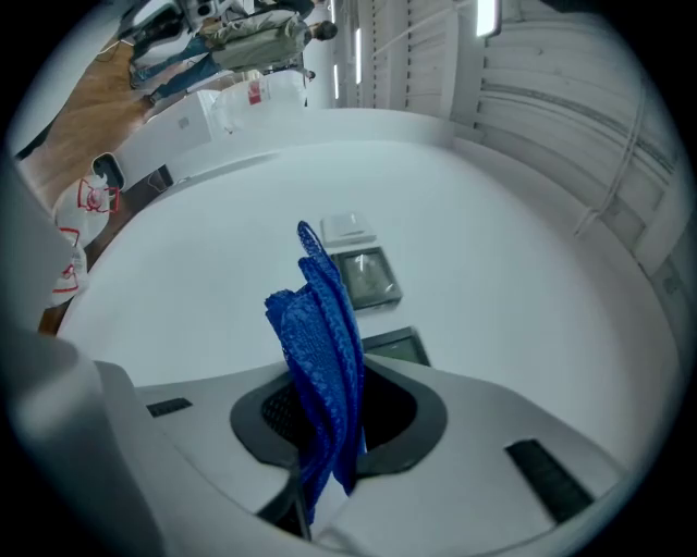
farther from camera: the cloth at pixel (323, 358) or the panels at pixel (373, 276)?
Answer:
panels
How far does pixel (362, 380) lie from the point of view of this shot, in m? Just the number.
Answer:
0.081
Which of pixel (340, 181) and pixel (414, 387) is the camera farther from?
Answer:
pixel (340, 181)
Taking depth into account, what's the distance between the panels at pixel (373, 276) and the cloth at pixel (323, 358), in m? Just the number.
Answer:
0.150
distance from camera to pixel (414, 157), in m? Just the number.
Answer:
0.739
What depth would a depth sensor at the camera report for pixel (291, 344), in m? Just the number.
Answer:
0.072
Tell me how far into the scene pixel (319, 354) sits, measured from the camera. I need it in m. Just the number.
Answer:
0.075
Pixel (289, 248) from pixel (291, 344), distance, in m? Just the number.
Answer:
0.216
